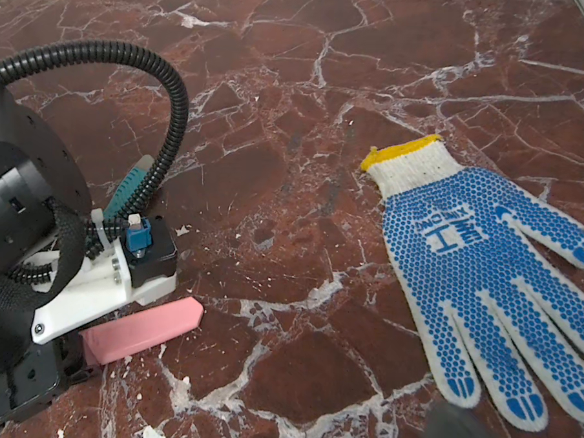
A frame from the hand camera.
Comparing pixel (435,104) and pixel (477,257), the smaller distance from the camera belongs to pixel (477,257).
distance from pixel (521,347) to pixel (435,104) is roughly 8.7 inches
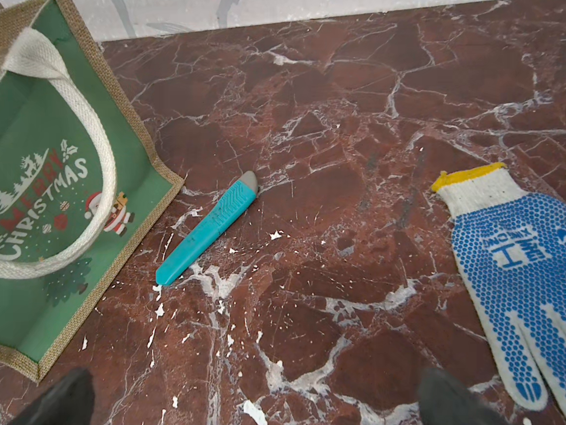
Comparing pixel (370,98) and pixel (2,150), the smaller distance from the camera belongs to pixel (2,150).
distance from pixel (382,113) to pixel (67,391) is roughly 17.0 inches
